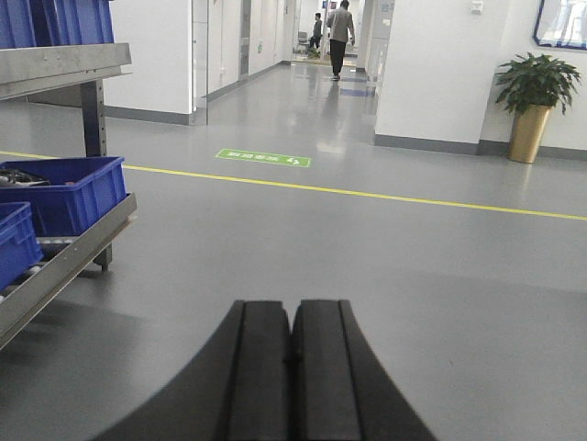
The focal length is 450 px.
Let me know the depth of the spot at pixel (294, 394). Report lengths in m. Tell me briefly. 0.09 m from the camera.
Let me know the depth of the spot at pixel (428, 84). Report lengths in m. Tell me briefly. 3.95 m from the camera.
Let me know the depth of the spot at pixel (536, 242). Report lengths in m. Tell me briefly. 2.41 m from the camera.
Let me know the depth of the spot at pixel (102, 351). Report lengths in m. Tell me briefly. 1.40 m from the camera.
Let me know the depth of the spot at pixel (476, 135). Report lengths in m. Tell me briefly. 4.03 m from the camera.
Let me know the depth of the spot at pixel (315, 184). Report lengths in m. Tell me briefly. 3.01 m from the camera.
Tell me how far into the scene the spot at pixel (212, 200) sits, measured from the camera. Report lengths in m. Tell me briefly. It's 2.59 m away.
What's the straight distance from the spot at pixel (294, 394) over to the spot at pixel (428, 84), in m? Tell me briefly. Around 4.19 m, point to point.
